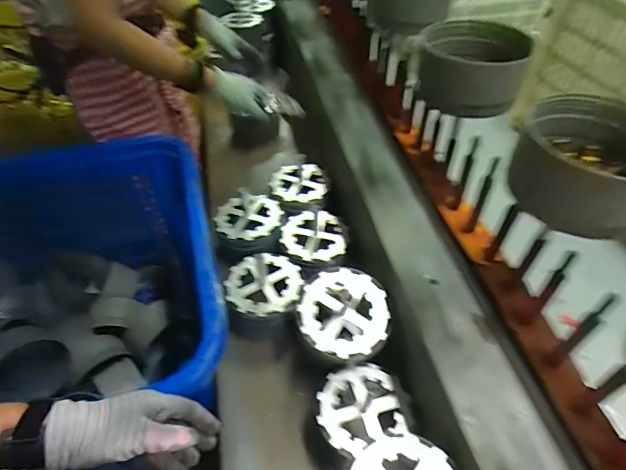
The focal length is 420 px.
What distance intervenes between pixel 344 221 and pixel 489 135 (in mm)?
317

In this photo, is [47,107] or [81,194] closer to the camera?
[81,194]

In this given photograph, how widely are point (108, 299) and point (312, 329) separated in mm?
576

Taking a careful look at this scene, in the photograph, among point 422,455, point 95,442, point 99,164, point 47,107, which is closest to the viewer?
point 95,442

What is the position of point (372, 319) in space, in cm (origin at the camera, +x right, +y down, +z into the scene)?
(8.5, 12.1, 59.4)

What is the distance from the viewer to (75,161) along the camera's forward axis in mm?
920

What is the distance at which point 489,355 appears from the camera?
0.495 meters

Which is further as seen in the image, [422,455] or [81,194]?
[81,194]

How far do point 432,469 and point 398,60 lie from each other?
65.5 cm

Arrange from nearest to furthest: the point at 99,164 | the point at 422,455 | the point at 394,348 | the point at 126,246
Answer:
1. the point at 422,455
2. the point at 394,348
3. the point at 99,164
4. the point at 126,246

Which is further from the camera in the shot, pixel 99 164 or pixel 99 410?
pixel 99 164

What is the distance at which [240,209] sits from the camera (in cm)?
84.1

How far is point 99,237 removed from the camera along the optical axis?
1054mm

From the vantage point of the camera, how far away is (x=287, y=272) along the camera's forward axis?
0.722 m

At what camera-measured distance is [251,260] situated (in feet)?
2.445

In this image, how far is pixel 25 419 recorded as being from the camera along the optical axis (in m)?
0.366

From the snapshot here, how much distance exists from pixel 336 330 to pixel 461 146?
313 mm

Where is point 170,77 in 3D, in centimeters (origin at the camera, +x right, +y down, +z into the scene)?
(-32.3, -35.6, 94.3)

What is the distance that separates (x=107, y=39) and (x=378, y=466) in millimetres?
898

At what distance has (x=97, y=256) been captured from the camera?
1066 millimetres

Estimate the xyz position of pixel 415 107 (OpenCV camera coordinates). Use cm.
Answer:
(17.7, -22.0, 72.1)

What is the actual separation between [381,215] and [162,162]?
56.9 cm

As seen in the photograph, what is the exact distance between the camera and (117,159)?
3.114ft
